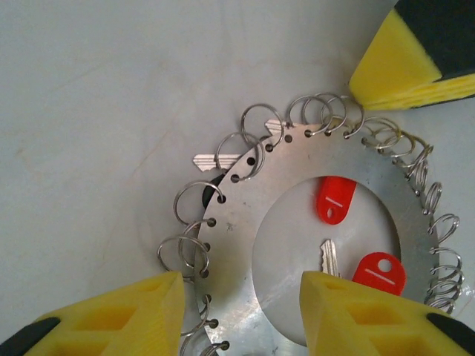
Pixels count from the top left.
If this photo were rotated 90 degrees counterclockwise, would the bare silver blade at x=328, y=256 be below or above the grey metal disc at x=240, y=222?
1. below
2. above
2
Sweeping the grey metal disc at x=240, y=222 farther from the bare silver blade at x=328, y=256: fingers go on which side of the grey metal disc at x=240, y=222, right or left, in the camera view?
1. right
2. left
1
